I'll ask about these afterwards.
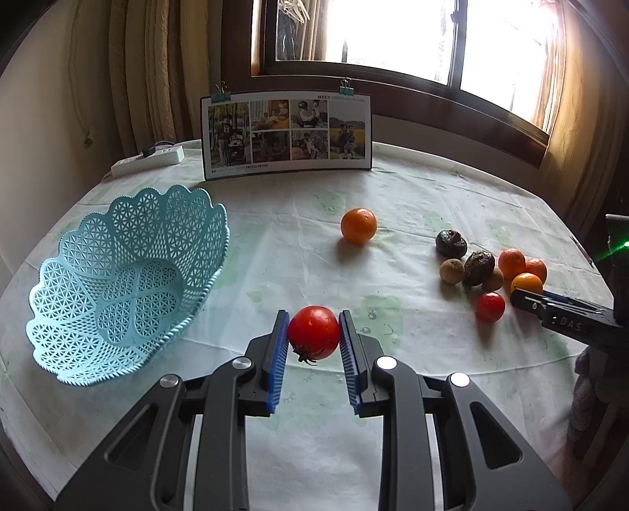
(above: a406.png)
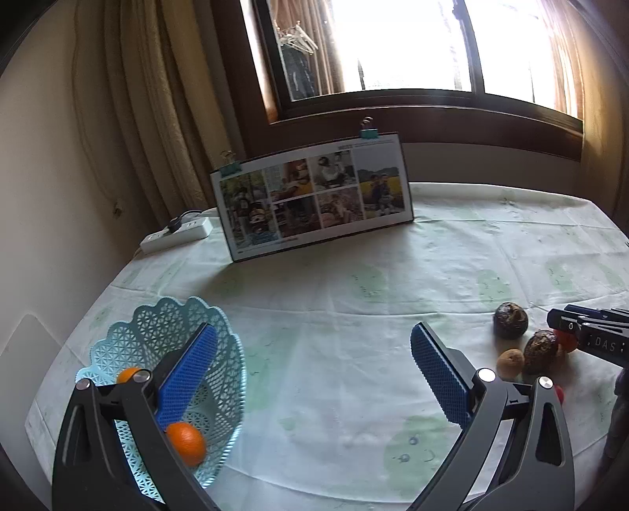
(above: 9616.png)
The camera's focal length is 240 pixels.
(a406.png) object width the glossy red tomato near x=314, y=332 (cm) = 2.5
